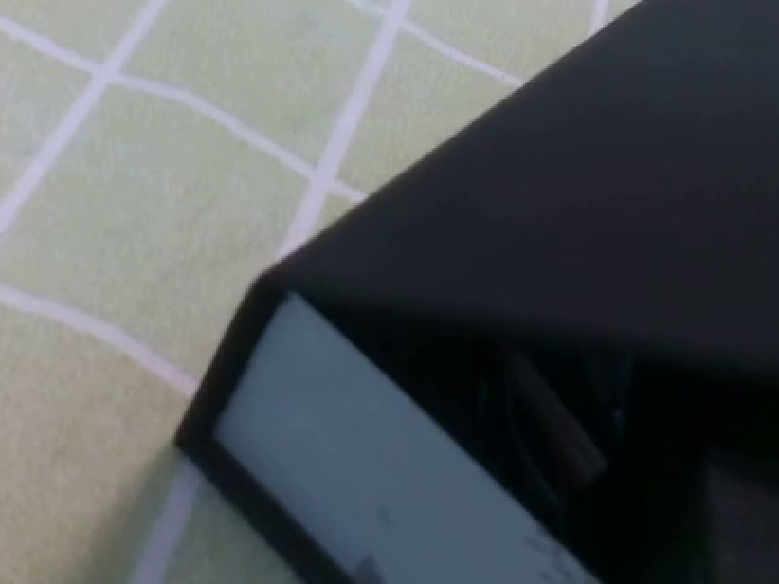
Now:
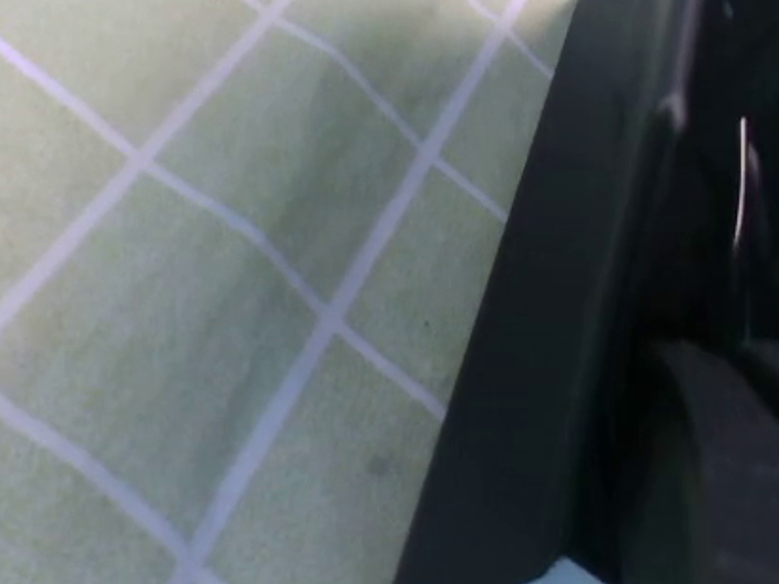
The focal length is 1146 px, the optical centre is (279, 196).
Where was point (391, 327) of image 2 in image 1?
hidden
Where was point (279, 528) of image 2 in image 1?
out of view
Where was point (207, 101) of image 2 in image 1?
[34, 188]
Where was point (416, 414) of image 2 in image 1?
hidden
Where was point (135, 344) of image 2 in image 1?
out of view
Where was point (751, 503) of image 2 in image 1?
on the gripper
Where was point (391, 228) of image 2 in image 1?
hidden
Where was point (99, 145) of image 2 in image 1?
out of view
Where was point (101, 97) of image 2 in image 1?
out of view
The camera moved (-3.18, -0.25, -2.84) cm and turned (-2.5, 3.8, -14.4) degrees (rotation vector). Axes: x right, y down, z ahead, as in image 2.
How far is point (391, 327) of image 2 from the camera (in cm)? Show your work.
In image 1: hidden, so can't triangulate
Estimated depth ≈ 18.7 cm
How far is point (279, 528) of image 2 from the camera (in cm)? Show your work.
In image 1: out of view, so can't triangulate
Estimated depth ≈ 15.7 cm
